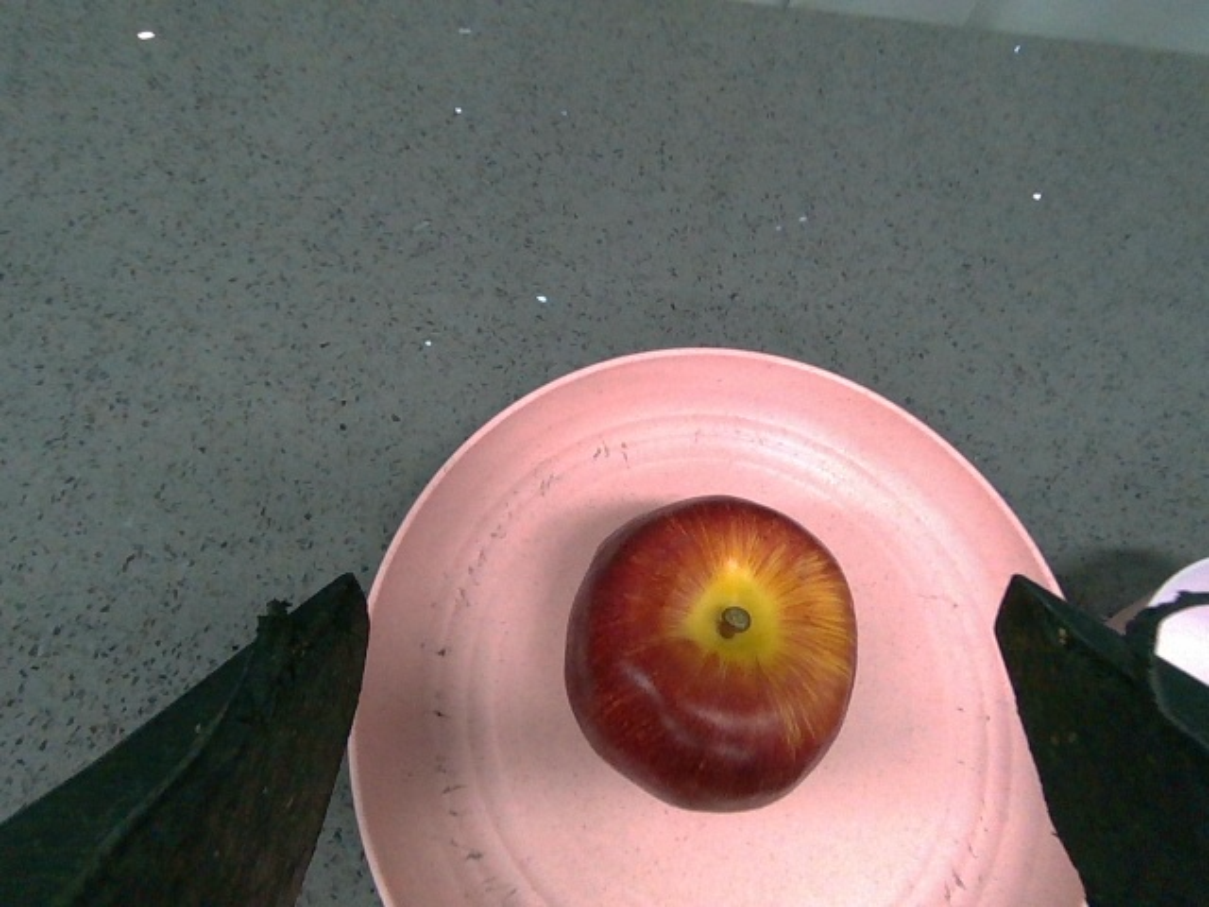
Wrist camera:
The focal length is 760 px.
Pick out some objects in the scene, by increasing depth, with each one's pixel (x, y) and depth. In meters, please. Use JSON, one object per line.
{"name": "red apple", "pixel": [711, 641], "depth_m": 0.175}
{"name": "pink plate", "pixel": [476, 783], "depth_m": 0.219}

